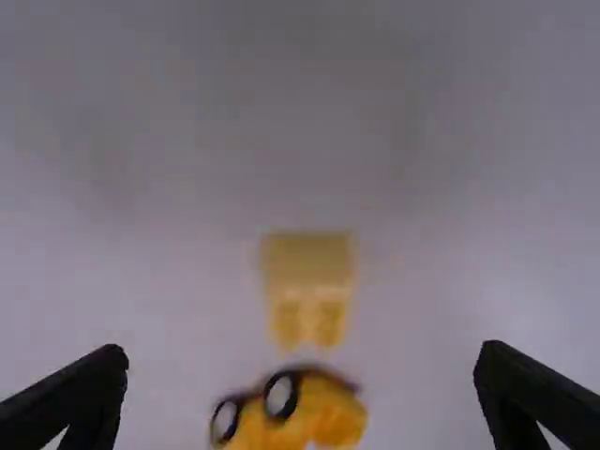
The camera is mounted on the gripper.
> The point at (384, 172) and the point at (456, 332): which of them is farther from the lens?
the point at (456, 332)
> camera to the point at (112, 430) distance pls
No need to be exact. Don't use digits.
nine centimetres
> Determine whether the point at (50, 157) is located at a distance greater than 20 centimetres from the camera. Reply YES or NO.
NO
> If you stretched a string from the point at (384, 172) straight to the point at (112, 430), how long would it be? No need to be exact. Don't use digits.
eleven centimetres
